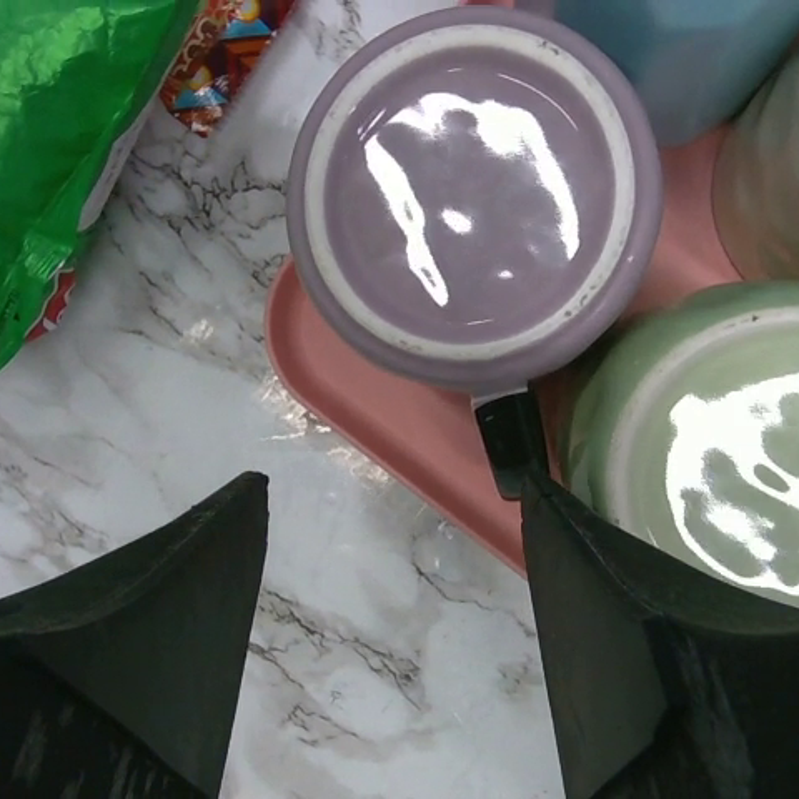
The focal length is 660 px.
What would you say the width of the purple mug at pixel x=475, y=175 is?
80 mm wide.
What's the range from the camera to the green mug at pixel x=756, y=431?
It's roughly 129 mm from the lens.
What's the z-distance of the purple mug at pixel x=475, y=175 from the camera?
It's roughly 138 mm from the lens.
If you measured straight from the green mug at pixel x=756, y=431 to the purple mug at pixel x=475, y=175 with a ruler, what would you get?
Roughly 77 mm in a straight line.
